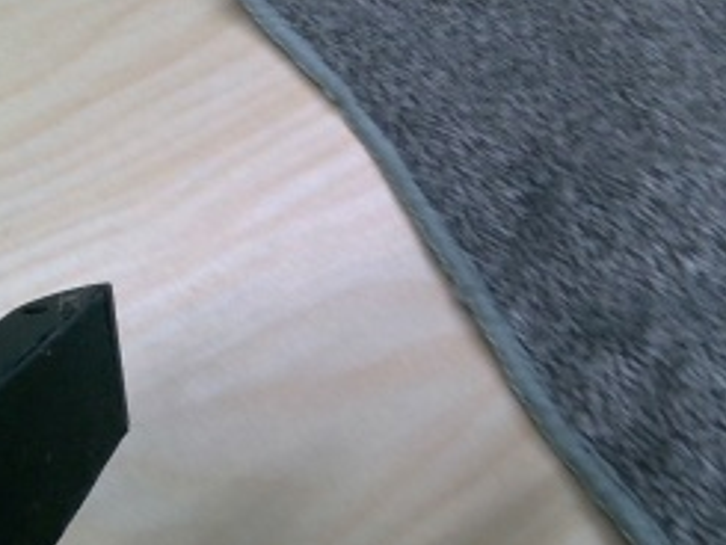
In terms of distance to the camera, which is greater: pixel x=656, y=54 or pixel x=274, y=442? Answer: pixel x=656, y=54
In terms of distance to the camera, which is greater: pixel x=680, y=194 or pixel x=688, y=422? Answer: pixel x=680, y=194
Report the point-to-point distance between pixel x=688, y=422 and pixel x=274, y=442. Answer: 86 millimetres
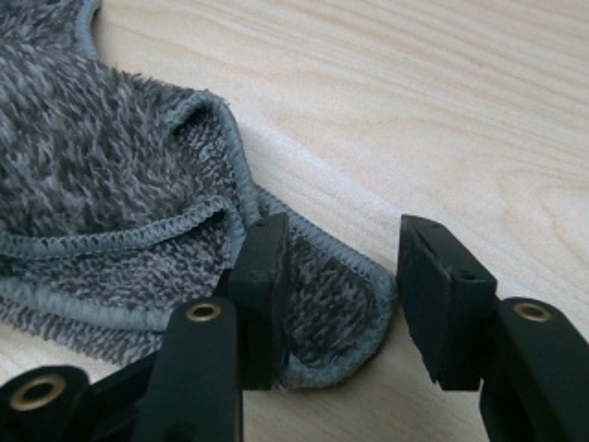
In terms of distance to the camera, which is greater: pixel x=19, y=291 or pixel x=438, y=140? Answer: pixel x=438, y=140
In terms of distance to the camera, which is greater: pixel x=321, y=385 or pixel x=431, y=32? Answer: pixel x=431, y=32
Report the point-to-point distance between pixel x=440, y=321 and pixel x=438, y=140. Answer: 78 millimetres
